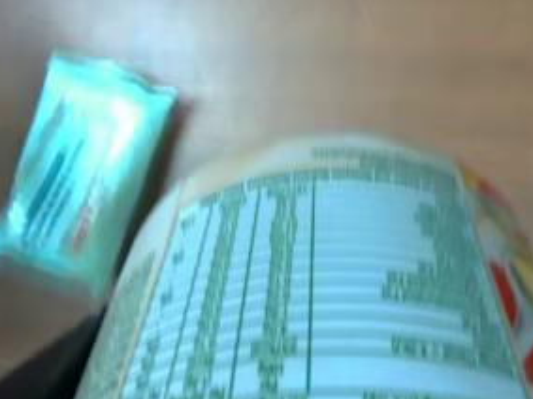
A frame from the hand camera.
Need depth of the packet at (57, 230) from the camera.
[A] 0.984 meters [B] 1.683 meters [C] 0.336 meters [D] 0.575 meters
C
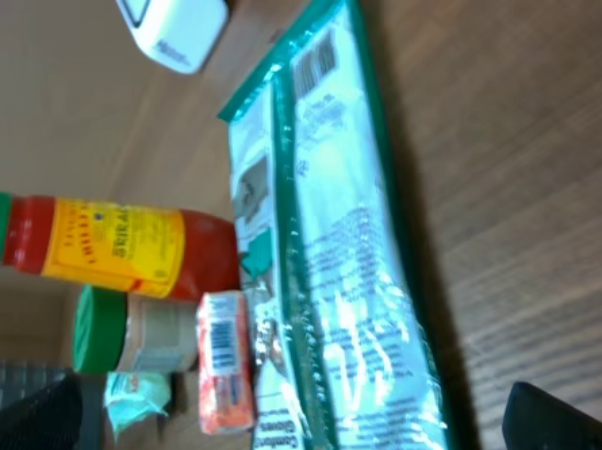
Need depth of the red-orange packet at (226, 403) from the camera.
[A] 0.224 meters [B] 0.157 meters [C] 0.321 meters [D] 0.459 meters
A
